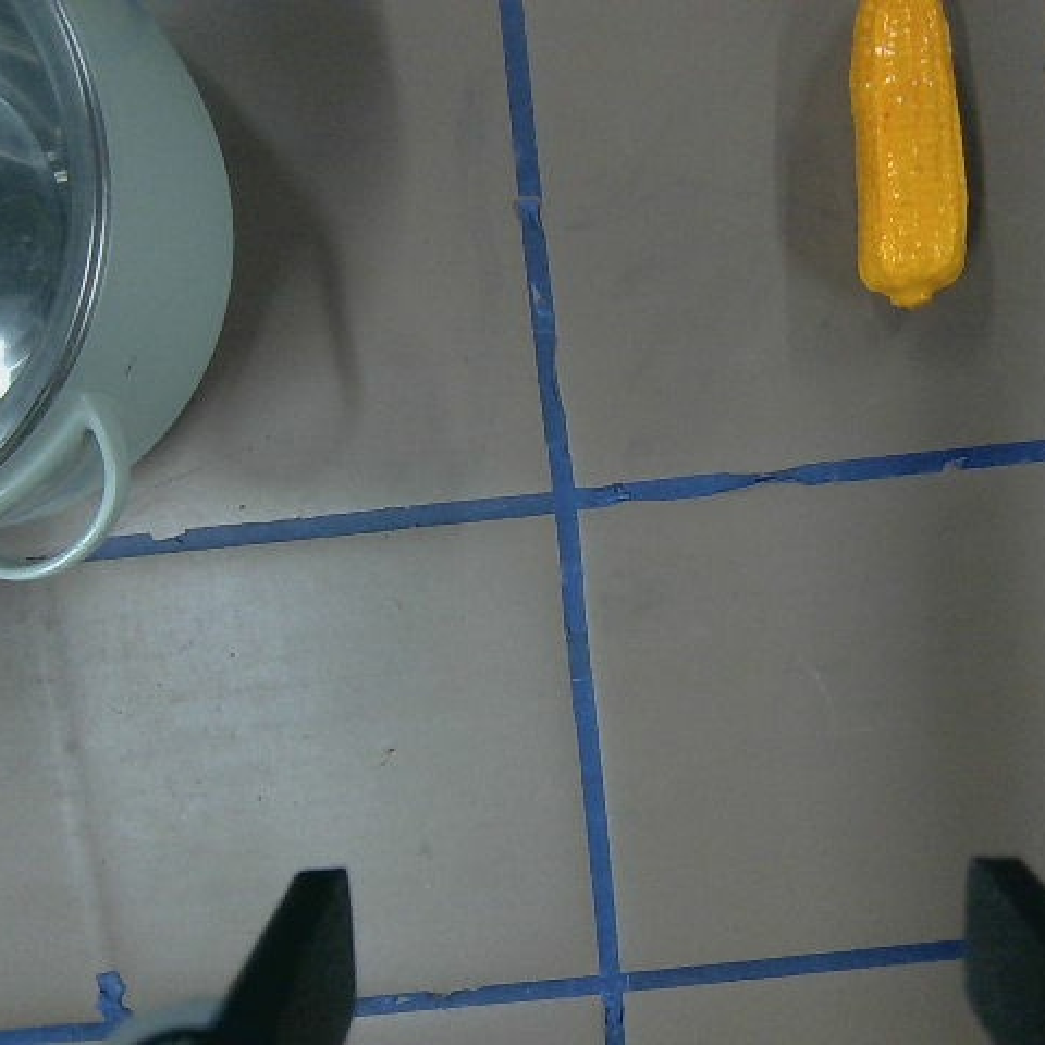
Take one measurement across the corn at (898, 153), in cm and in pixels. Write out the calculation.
Physical span ~ 4.0 cm
Endpoints: (856, 155), (960, 151)
Apparent span = sqrt((960 - 856)**2 + (155 - 151)**2) = 104 px
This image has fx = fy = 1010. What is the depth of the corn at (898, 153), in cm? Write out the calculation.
Distance = focal length * physical span / apparent span = 1010 * 4.0 / 104 = 38.8 cm
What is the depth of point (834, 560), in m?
0.461
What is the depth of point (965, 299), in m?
0.444
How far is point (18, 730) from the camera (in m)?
0.470
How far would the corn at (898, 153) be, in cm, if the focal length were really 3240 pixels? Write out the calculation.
Distance = focal length * physical span / apparent span = 3240 * 4.0 / 104 = 124.6 cm
